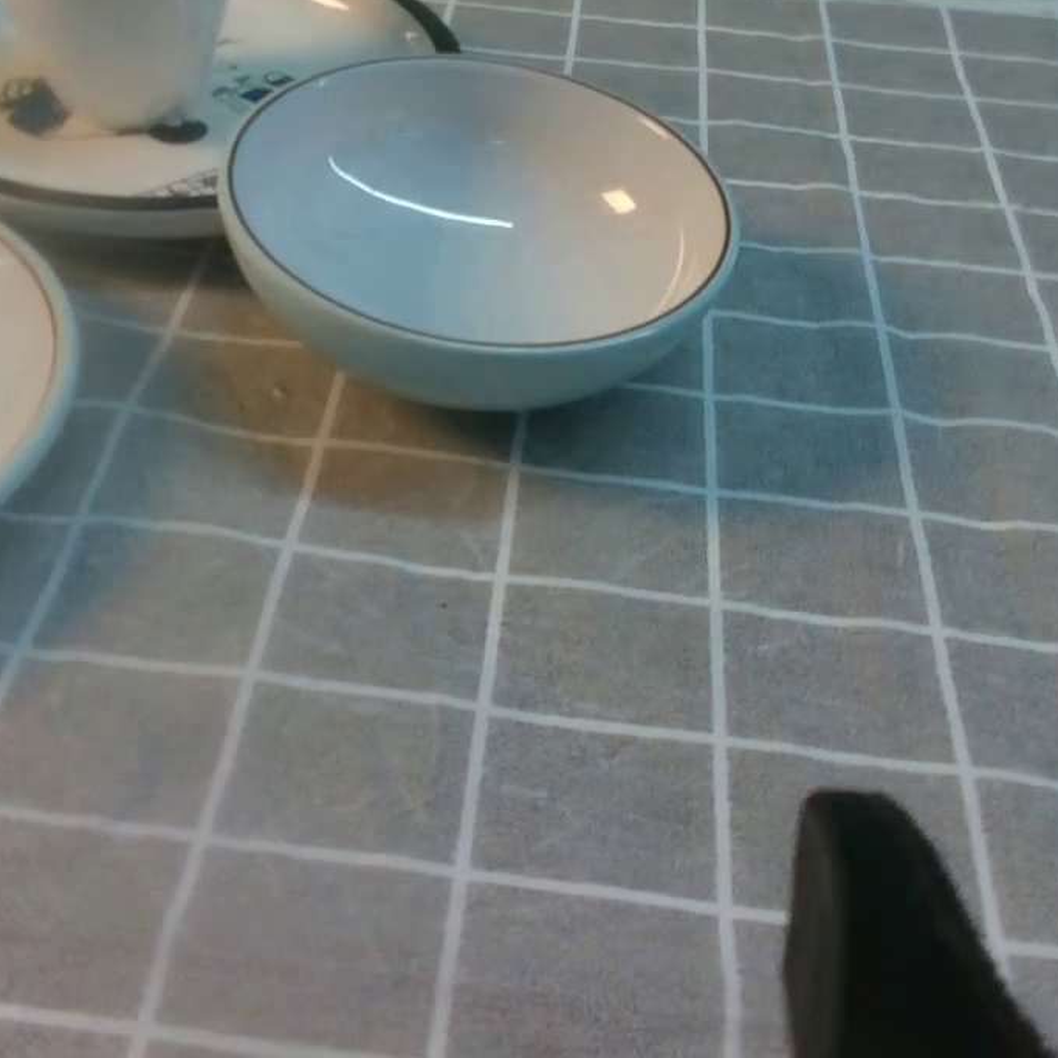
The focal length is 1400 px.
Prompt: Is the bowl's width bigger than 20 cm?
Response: no

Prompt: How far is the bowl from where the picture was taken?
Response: 39.2 cm

